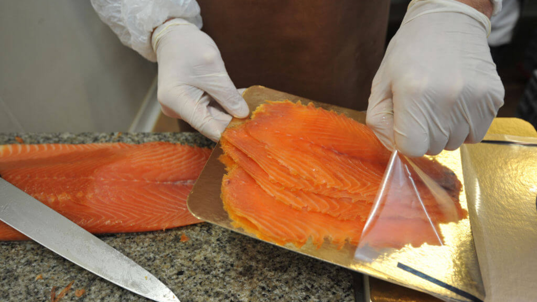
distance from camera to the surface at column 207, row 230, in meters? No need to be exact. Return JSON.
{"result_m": 0.43}

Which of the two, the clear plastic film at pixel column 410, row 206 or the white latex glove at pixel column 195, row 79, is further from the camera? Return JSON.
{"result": "white latex glove"}

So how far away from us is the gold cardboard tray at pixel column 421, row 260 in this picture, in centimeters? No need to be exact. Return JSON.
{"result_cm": 36}

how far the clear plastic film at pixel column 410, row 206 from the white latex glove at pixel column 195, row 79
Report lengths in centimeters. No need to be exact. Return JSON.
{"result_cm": 26}

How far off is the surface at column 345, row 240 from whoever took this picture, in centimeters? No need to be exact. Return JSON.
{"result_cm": 37}

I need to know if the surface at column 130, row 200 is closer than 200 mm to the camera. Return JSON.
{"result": false}

